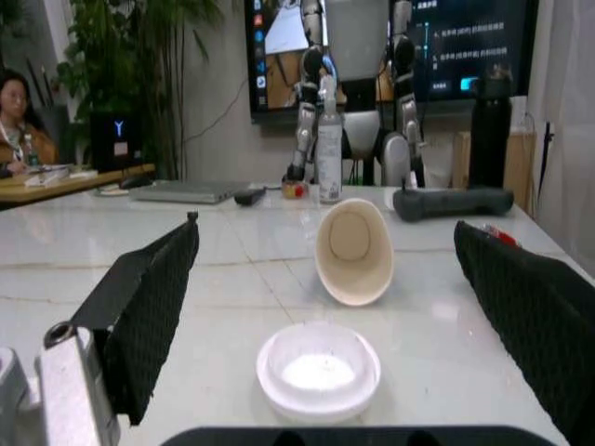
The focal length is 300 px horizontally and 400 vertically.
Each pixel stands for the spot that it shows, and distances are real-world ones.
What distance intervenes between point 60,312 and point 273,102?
2.271 meters

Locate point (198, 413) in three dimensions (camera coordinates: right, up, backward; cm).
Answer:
(-7.1, -10.4, -21.9)

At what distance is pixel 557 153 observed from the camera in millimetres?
1509

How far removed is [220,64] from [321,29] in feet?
6.373

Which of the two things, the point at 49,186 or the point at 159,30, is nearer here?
the point at 49,186

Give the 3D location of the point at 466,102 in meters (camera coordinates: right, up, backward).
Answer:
(1.125, 0.599, -1.961)

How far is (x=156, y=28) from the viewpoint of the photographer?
8.318 feet

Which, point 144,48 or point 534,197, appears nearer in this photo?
point 534,197

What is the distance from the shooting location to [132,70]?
2.294 meters

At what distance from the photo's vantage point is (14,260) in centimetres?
50.7

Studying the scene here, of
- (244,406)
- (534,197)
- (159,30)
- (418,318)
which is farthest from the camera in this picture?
(159,30)

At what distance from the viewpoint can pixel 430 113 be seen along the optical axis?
2.050 meters

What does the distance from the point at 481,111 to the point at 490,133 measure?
0.040m

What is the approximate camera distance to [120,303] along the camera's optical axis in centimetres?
7.5

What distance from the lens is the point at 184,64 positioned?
2794 millimetres

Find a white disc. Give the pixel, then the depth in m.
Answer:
(319, 367), 0.234 m

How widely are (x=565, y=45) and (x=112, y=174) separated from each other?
2.380 m

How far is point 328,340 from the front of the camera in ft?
0.834
